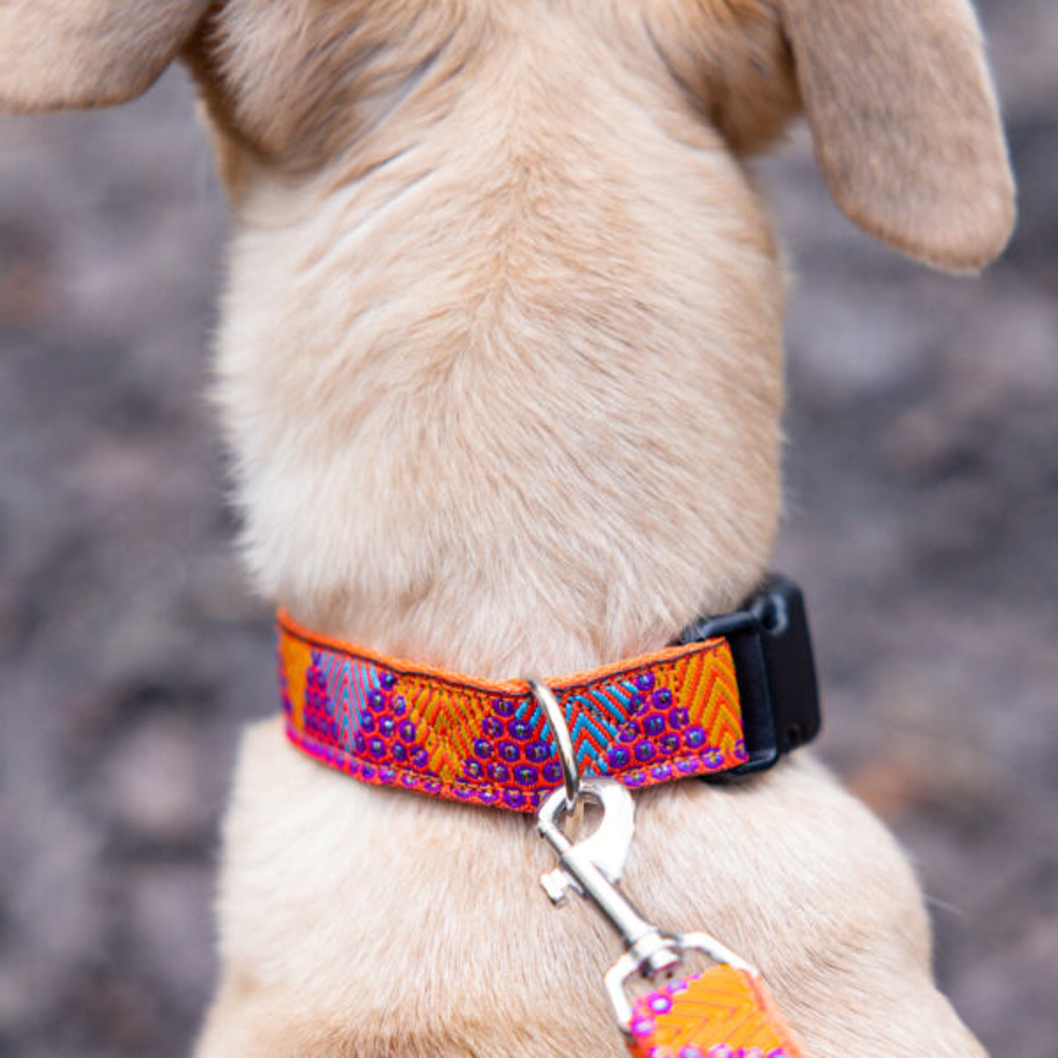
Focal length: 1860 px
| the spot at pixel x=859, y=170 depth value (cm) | 38 |
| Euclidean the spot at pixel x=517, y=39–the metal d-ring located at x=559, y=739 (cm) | 14 |
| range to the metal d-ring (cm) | 34 |
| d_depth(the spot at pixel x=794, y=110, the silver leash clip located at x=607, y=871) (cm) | 6 |
